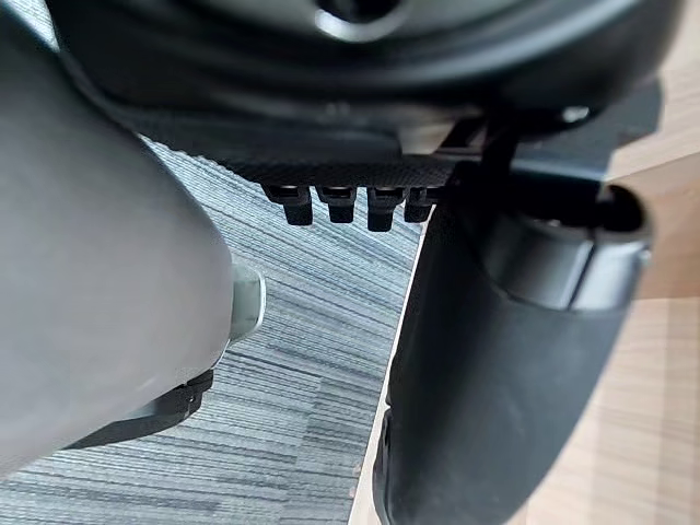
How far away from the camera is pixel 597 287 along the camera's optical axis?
4.1 cm

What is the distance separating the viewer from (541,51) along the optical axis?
0.128 feet

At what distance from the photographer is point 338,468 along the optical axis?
0.525 m

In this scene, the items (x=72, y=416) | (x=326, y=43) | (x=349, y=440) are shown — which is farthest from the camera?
(x=349, y=440)

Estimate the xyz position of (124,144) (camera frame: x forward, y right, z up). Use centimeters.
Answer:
(6.3, -4.6, 2.6)

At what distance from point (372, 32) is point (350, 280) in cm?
52.9

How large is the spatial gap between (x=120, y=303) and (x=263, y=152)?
43 millimetres

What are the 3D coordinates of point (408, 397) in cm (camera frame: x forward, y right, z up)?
(6.0, 0.8, -2.2)

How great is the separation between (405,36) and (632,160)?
0.408m

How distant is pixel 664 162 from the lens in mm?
320

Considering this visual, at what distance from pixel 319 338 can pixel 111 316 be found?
1.546 feet

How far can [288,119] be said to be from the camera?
4.7cm

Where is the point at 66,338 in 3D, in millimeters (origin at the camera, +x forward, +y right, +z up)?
(57, -52, -11)

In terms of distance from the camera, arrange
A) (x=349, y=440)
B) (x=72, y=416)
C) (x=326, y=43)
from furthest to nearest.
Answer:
1. (x=349, y=440)
2. (x=72, y=416)
3. (x=326, y=43)

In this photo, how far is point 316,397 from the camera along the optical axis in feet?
1.691

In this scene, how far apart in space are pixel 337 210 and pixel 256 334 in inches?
14.58

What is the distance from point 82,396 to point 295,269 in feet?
1.494

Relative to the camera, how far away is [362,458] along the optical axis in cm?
54.8

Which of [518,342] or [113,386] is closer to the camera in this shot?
[518,342]

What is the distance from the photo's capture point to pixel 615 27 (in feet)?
0.125

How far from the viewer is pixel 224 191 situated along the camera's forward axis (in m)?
0.472

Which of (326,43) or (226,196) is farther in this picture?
(226,196)

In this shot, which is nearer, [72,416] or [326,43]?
[326,43]
